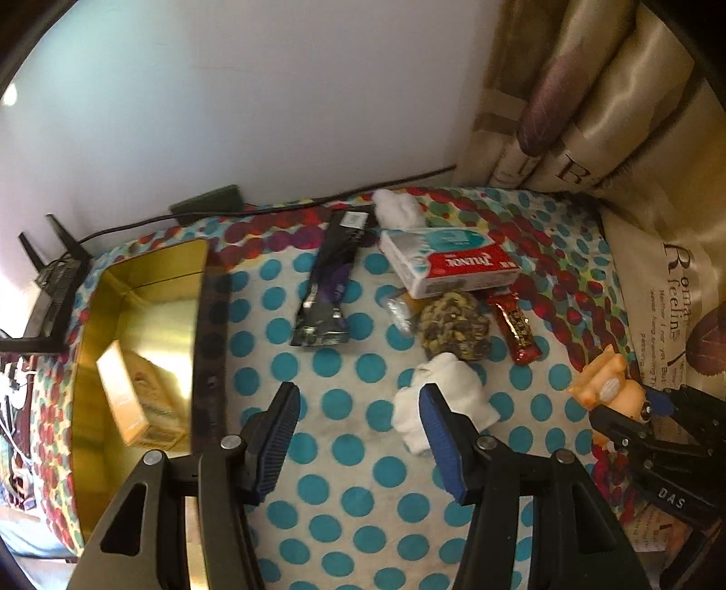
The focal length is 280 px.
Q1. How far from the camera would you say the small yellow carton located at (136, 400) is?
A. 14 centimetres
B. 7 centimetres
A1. A

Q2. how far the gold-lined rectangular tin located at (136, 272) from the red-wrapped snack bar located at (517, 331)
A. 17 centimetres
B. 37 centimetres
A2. B

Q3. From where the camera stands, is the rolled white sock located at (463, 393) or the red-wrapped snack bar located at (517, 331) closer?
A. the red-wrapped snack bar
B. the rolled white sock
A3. B

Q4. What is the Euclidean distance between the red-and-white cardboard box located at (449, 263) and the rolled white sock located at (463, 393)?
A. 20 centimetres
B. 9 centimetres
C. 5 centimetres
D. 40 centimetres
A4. B

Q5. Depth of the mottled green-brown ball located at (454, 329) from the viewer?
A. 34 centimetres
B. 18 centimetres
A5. B

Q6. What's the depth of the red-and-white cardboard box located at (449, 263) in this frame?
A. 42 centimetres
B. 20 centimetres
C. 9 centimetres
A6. B

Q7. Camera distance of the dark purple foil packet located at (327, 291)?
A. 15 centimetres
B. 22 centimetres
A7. B

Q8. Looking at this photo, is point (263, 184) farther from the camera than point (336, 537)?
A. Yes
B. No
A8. A

